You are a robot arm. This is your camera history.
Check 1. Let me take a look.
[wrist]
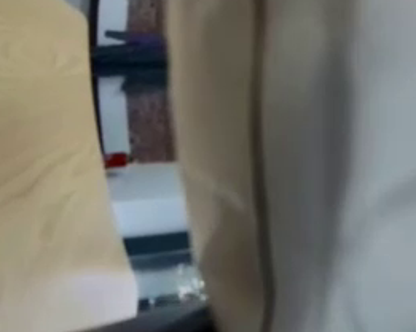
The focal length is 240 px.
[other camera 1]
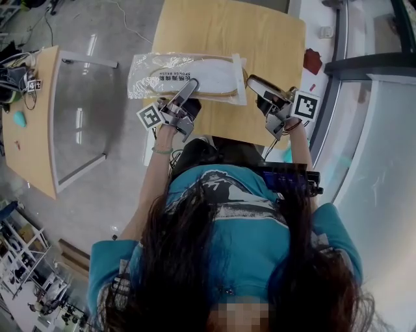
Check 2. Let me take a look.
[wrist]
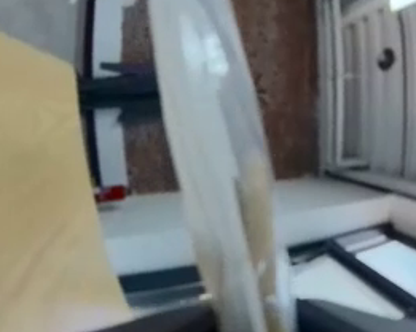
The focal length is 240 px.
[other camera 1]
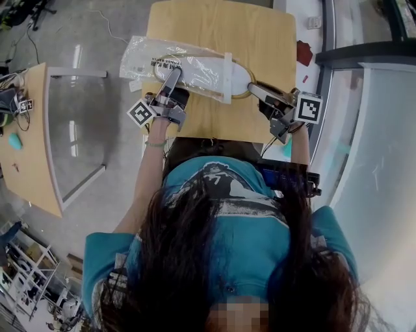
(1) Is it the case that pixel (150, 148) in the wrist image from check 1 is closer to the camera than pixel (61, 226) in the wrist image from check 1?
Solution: No
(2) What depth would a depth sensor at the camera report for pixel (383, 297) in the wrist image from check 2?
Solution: I'd say 927mm.
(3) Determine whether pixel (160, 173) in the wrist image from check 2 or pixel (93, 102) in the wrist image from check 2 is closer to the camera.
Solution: Pixel (93, 102) in the wrist image from check 2 sits closer.
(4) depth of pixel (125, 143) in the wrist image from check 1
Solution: It's 2304mm away.
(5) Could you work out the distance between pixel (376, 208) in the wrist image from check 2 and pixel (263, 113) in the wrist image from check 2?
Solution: ~1430mm
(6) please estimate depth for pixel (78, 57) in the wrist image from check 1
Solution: Around 359mm.
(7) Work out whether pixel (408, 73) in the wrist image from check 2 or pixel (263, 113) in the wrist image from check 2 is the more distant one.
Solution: The farther one is pixel (263, 113) in the wrist image from check 2.
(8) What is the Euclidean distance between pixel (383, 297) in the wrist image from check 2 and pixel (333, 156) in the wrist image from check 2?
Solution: Just about 1589mm.
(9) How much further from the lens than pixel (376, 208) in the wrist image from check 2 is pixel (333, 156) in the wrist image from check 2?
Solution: 674mm more distance.
